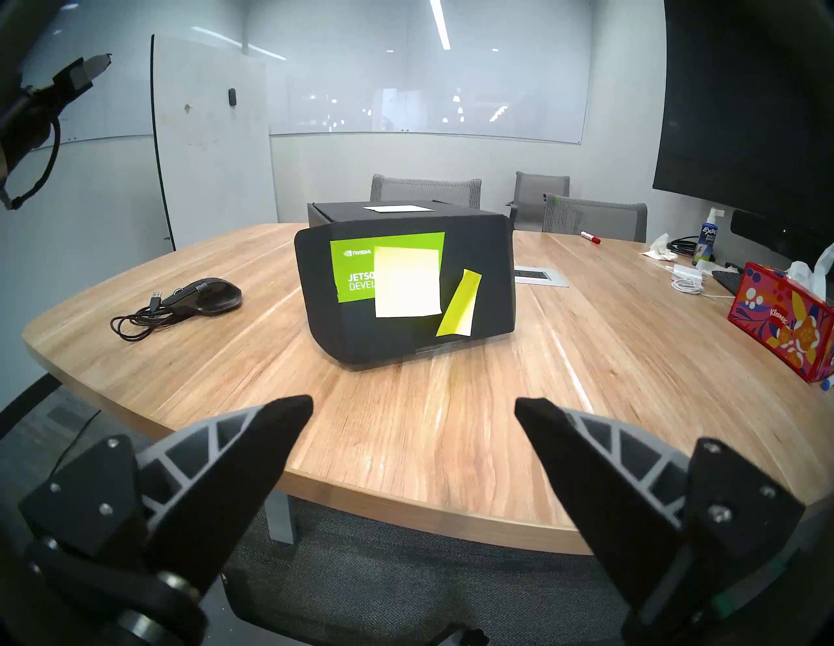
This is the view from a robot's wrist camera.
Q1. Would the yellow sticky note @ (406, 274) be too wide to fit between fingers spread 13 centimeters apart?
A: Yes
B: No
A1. B

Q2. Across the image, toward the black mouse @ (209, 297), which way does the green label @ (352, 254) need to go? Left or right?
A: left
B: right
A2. A

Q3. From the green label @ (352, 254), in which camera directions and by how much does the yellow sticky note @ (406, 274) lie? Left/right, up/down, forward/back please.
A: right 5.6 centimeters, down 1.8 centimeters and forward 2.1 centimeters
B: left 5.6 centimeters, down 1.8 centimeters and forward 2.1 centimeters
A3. A

